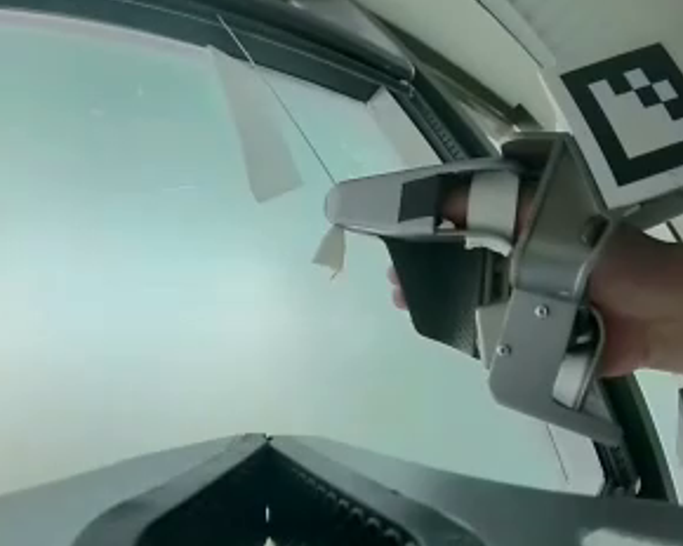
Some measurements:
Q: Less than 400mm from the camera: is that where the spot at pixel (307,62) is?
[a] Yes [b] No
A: [b]
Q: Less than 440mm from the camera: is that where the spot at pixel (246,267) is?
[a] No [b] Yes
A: [b]
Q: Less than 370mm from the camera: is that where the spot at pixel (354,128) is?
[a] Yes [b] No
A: [b]
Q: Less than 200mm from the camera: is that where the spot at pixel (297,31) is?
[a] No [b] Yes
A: [a]
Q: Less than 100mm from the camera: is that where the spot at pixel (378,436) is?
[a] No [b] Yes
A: [a]
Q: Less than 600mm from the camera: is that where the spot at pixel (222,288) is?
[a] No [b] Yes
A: [b]
